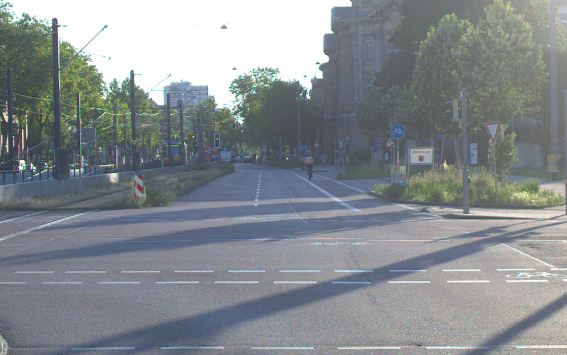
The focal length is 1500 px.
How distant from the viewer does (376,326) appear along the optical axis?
13.6 meters

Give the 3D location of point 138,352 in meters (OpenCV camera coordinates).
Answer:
(-1.14, 1.37, 11.83)

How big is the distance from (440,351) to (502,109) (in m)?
44.3

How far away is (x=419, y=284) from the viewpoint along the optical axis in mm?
18093

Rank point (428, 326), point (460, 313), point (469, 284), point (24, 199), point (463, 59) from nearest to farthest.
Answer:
point (428, 326) → point (460, 313) → point (469, 284) → point (24, 199) → point (463, 59)

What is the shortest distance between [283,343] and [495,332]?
78.7 inches

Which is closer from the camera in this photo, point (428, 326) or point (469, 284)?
point (428, 326)

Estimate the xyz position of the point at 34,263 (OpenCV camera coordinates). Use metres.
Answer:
(-3.58, 1.22, 21.59)

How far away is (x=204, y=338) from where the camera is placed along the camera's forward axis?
41.7ft

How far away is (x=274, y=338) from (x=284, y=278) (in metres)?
6.45

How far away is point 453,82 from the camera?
6935cm

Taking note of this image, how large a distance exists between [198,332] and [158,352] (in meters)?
1.31

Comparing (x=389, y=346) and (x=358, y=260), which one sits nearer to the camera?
(x=389, y=346)

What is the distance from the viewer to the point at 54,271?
20.1 m

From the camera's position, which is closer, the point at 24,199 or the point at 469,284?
the point at 469,284

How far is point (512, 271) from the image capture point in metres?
19.9

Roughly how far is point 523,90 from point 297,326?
141ft

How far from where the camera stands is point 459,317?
565 inches

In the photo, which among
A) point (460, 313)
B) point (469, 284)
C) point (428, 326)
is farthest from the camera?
point (469, 284)

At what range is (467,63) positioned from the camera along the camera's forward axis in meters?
69.0

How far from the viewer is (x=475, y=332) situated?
13.2 meters

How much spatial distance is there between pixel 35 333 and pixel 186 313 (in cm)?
209

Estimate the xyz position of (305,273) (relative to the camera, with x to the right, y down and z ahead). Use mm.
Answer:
(287, 1254, 19833)
